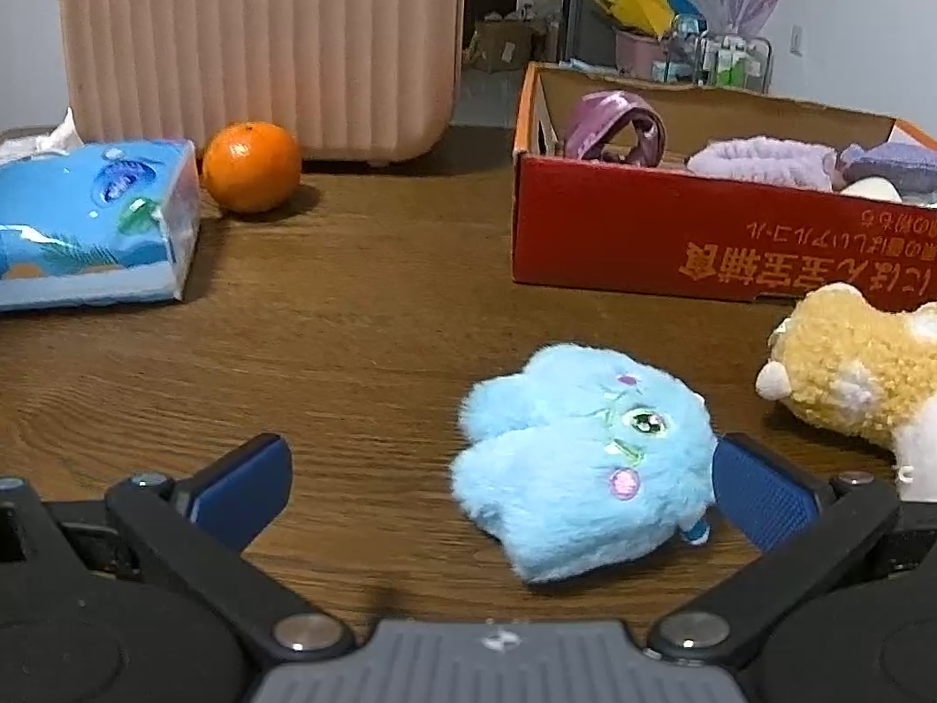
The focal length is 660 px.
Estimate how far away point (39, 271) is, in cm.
26.8
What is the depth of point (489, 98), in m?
3.474
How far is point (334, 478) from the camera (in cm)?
22.1
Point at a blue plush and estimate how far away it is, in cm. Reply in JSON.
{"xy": [582, 460], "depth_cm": 18.9}
